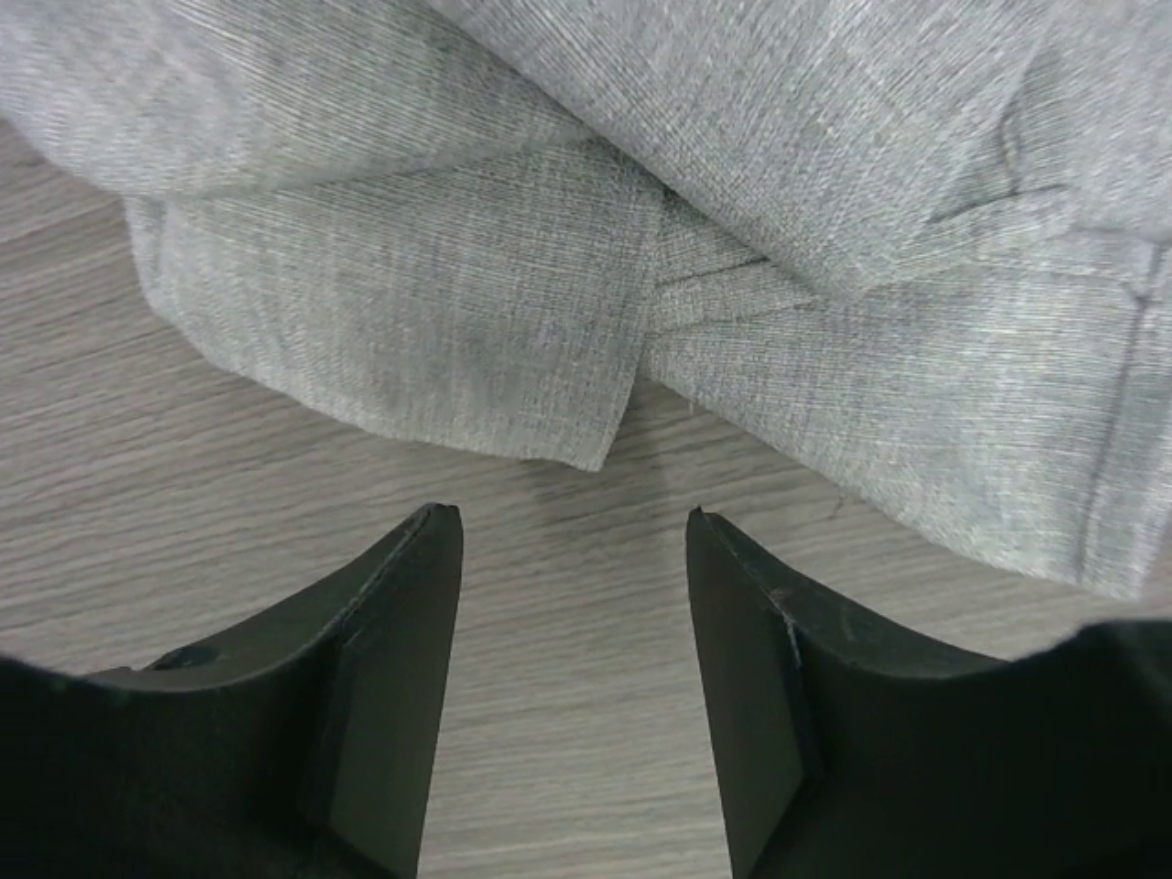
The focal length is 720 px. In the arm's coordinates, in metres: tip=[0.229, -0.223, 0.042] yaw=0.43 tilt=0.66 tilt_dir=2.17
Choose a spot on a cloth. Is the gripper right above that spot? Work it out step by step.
Cloth: at (872, 227)
Where the gripper would land: (589, 488)
Gap right in the picture: about 0.057 m
Gap up in the picture: about 0.061 m
Picture right, in the arm's axes = (cos(yaw), sin(yaw)) = (cos(0.43), sin(0.43)) = (0.909, 0.417)
Picture up, in the arm's axes = (-sin(yaw), cos(yaw)) = (-0.417, 0.909)
Move = gap right * picture right + gap up * picture up = 0.057 * (0.909, 0.417) + 0.061 * (-0.417, 0.909) = (0.026, 0.079) m
Target = tip + move = (0.229, -0.223) + (0.026, 0.079) = (0.255, -0.144) m
Distance to move = sqrt(0.026^2 + 0.079^2) = 0.083 m
Lined up (within 0.02 m)? 0.083 >= 0.02, so no
